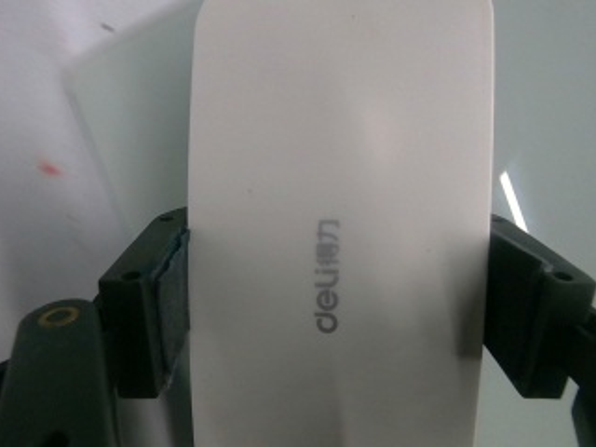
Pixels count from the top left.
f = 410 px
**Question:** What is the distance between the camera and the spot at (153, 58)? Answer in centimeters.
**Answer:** approx. 11.4 cm

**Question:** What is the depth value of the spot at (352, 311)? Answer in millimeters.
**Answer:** approx. 85 mm

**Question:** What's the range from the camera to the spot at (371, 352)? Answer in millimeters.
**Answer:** approx. 85 mm

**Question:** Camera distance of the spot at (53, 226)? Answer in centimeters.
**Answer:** approx. 10.5 cm

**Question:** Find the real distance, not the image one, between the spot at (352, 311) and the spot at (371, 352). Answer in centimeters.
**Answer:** approx. 1.0 cm

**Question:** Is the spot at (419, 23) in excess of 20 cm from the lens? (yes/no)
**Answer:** no

